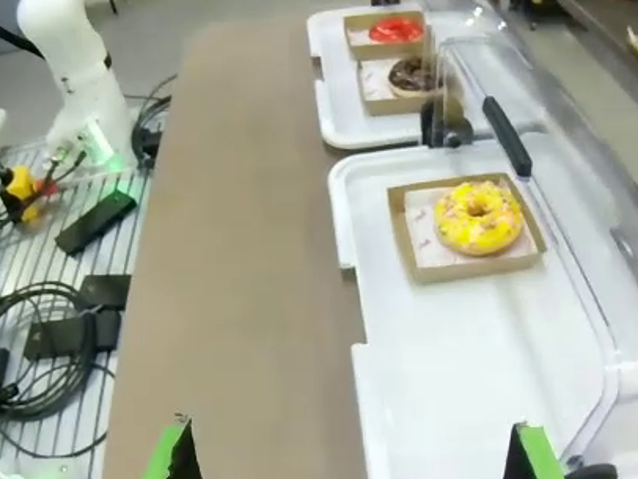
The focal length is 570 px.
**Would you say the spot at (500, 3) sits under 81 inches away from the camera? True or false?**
False.

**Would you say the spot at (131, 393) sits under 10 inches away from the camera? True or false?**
False.

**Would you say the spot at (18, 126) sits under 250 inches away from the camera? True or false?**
True.

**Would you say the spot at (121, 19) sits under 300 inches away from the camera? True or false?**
True.

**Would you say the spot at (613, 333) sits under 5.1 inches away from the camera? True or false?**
False.

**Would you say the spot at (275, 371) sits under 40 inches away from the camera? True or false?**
True.

